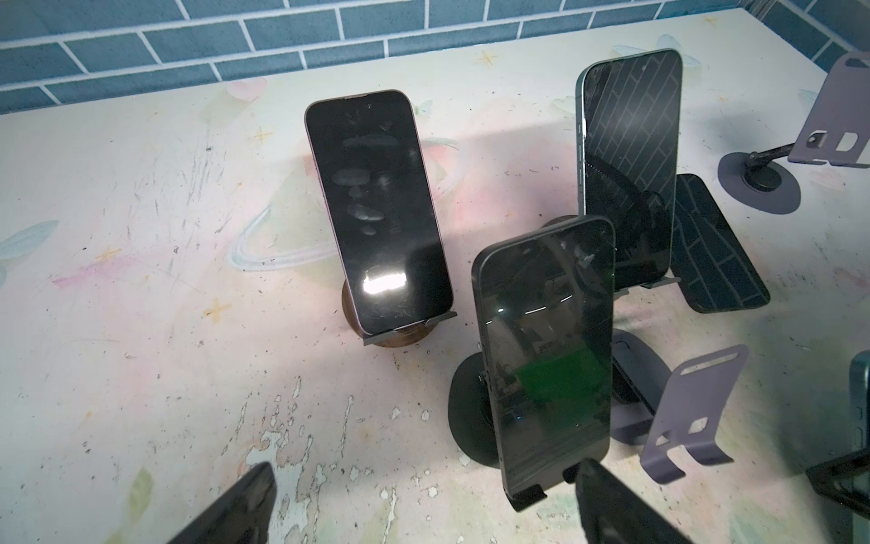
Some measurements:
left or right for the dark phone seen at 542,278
right
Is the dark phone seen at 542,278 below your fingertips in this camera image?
no
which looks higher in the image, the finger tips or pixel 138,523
the finger tips
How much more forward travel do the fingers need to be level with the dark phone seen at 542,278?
64 millimetres
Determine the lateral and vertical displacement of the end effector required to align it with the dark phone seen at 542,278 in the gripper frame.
55 millimetres to the right, 33 millimetres up
